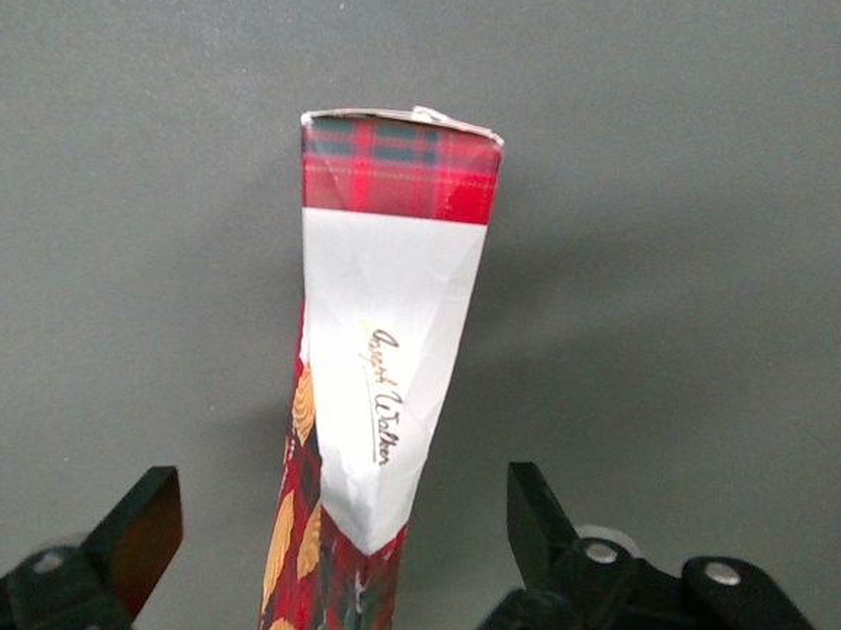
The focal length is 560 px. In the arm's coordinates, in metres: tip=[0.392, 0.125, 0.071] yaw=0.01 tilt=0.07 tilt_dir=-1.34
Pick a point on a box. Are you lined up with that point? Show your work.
Box: pixel (392, 355)
Going straight down, the gripper lands at: (339, 469)
Offset right in the image: about 0.014 m
Offset up in the image: about 0.049 m
Image right, in the arm's axes = (cos(yaw), sin(yaw)) = (cos(0.01), sin(0.01)) = (1.000, 0.010)
Image up, in the arm's axes = (-sin(yaw), cos(yaw)) = (-0.010, 1.000)
Move = offset right * image right + offset up * image up = 0.014 * (1.000, 0.010) + 0.049 * (-0.010, 1.000) = (0.014, 0.049) m
Goal = tip + move = (0.392, 0.125) + (0.014, 0.049) = (0.406, 0.174) m
Length of the move = sqrt(0.014^2 + 0.049^2) = 0.051 m
Lined up (within 0.02 m)? 0.051 >= 0.02, so no
